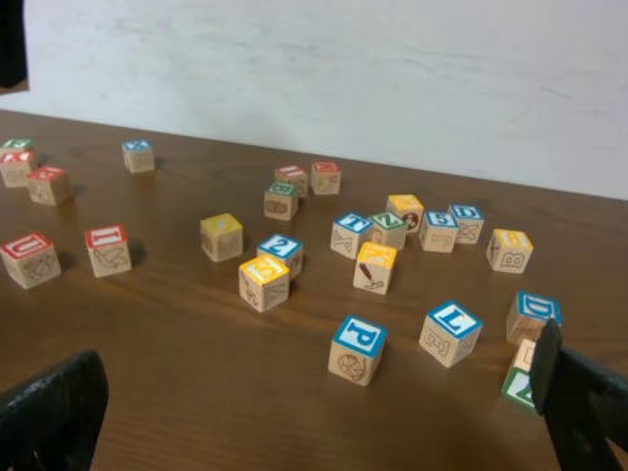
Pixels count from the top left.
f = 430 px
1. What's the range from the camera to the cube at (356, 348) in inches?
11.0
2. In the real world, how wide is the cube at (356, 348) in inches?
1.3
